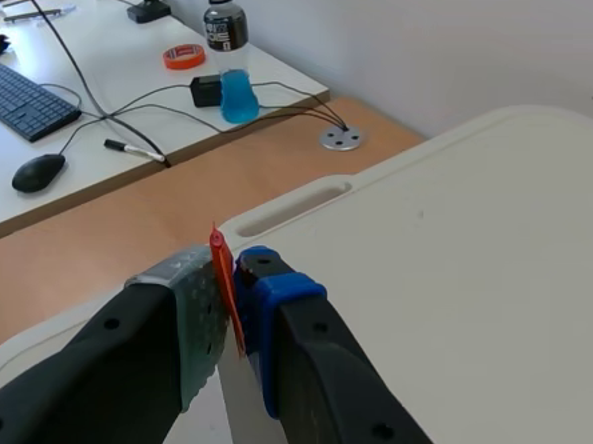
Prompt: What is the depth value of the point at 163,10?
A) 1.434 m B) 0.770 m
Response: A

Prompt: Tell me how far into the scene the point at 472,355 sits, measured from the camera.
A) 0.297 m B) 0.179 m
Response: A

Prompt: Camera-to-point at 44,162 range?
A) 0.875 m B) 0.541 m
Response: A

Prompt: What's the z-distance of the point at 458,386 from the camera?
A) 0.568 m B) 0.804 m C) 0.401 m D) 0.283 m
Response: D

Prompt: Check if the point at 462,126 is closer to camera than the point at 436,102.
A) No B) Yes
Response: B

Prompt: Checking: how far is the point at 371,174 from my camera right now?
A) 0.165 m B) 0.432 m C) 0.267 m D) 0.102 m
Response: B

